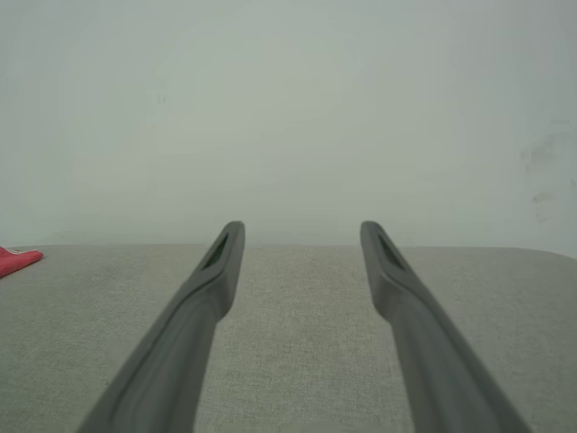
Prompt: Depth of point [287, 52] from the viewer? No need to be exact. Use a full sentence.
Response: From where the picture was taken, point [287, 52] is about 534 mm away.

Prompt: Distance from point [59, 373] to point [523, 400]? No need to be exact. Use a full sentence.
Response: The segment joining point [523, 400] and point [59, 373] has a length of 406 mm.

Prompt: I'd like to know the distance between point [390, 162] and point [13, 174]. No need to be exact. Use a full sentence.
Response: The segment joining point [390, 162] and point [13, 174] has a length of 904 mm.

